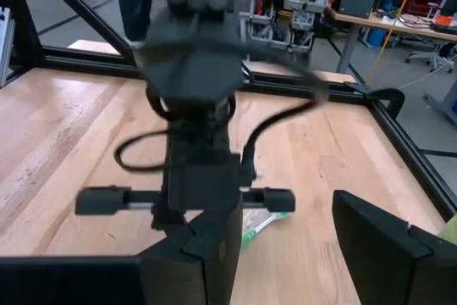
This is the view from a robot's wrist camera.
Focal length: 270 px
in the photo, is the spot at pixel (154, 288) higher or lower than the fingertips lower
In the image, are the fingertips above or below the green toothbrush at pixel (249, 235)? above
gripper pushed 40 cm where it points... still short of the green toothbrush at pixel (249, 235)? no
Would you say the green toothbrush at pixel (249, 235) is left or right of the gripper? left
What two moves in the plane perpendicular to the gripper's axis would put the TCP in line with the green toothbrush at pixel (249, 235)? 2.5 cm to the left, then 14.6 cm down
